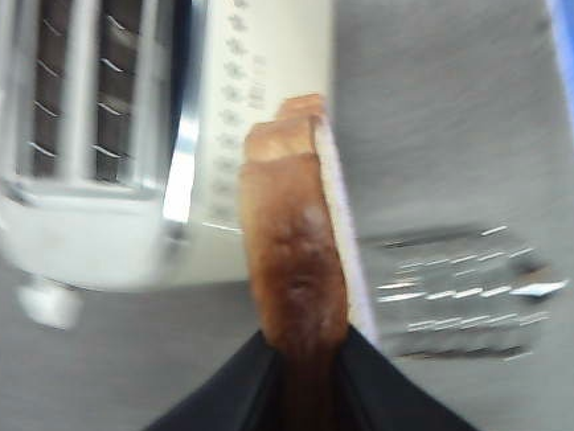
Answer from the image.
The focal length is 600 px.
What depth does the camera see the spot at (253, 49) at?
=> about 352 mm
distance camera the spot at (299, 254)
=> about 108 mm
Is it more than 700 mm from the camera to the spot at (138, 171)? Write 1 for yes and 0 for no.
=> 0
Camera-to-spot at (4, 381) range?
=> about 629 mm
I'd like to know how much farther the spot at (478, 368) is than the spot at (257, 202) from where the camera is.
=> about 296 mm
Estimate the true distance between the spot at (478, 368) and the spot at (299, 254).
=> about 338 mm
Now find how far the spot at (171, 56) is from the spot at (257, 202).
=> about 225 mm
